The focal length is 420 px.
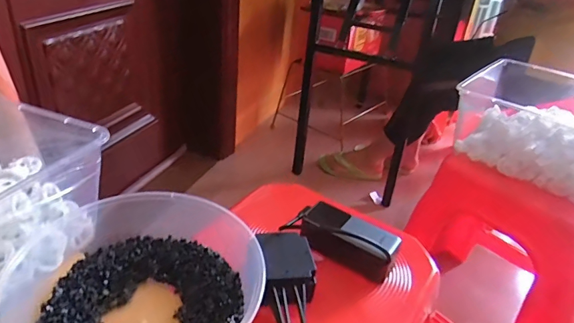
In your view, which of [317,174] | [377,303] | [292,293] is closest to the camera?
[292,293]

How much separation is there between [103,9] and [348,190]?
3.529 feet

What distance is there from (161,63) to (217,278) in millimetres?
1157

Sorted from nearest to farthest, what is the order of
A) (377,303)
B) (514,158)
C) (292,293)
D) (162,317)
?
(162,317) → (292,293) → (377,303) → (514,158)

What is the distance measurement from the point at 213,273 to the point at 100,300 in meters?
0.122

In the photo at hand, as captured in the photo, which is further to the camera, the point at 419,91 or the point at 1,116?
the point at 419,91

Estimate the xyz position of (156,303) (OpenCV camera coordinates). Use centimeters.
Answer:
(-14.3, 15.3, 45.3)

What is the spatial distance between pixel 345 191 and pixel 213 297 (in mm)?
1249

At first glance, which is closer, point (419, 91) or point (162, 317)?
point (162, 317)

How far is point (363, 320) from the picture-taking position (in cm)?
51.8

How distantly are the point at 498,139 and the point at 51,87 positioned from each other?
1038 millimetres

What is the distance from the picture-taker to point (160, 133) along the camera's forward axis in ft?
5.214

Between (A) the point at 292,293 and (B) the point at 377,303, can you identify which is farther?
(B) the point at 377,303

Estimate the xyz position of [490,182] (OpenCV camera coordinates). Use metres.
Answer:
(0.383, 0.039, 0.810)

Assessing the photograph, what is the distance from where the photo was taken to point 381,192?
1589 millimetres

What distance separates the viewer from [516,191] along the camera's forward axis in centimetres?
77.8

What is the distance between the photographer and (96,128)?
1.560ft

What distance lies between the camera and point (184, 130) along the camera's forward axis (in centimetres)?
161.4

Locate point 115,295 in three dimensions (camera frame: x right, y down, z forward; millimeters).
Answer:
(-187, 145, 449)

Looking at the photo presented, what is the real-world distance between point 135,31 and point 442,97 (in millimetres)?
968

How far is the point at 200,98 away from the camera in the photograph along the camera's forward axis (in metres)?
1.569

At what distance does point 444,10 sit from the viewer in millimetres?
1882

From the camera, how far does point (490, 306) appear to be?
1242mm
